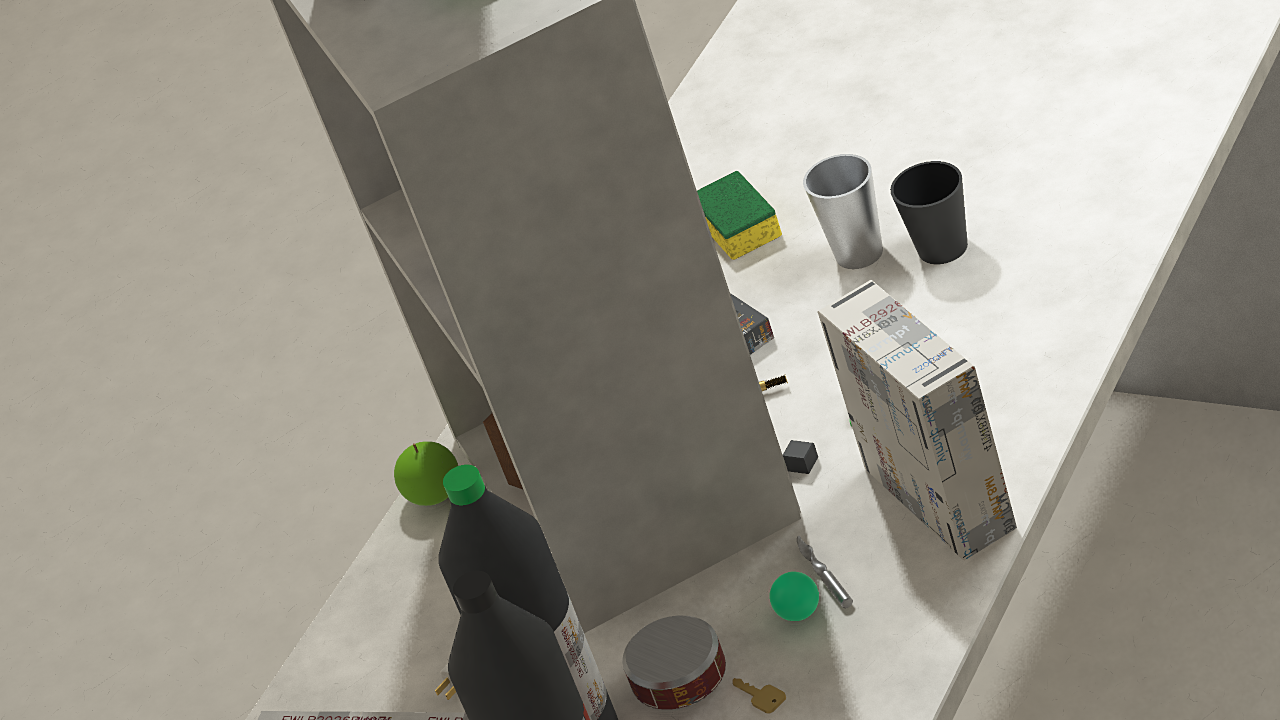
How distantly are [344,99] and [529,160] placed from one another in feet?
1.080

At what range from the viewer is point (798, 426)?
9.088 feet

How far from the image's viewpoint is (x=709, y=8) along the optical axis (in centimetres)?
508.5

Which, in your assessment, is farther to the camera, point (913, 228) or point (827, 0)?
point (827, 0)

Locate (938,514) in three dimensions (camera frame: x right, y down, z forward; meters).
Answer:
(0.258, 0.134, 2.576)

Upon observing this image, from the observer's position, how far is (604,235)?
2423mm

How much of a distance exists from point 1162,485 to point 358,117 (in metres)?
1.647

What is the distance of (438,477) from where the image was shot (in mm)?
2790

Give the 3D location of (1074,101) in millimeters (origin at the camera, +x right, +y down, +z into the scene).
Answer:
(443, -263, 3030)

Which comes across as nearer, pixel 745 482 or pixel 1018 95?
pixel 745 482

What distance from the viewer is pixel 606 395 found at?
98.84 inches

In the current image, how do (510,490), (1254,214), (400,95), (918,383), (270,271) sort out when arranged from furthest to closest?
1. (270,271)
2. (1254,214)
3. (510,490)
4. (918,383)
5. (400,95)

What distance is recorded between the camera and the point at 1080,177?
9.629 ft

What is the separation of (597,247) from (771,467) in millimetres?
314

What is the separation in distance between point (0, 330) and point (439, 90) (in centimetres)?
279.7

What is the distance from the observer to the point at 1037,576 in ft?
12.710

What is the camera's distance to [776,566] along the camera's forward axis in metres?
2.638
